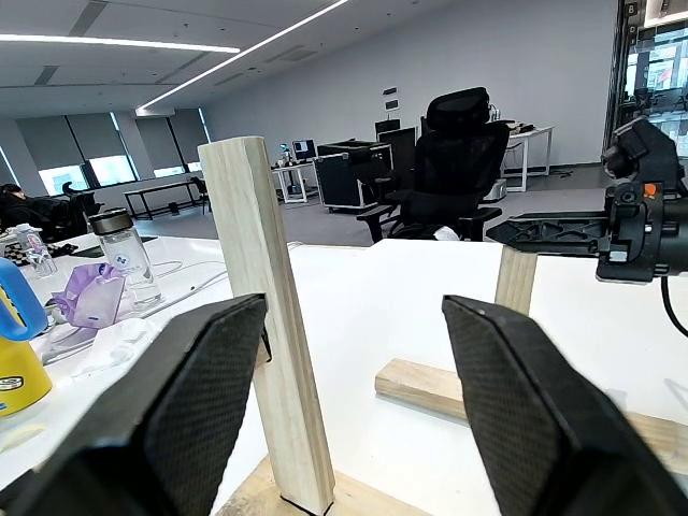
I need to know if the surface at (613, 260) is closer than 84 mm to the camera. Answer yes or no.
no
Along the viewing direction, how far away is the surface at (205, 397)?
Approximately 64 mm.
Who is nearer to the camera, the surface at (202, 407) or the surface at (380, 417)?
Pretty sure it's the surface at (202, 407).
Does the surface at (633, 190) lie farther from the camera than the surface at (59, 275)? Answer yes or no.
no
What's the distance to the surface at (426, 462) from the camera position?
I'd estimate 241 mm.
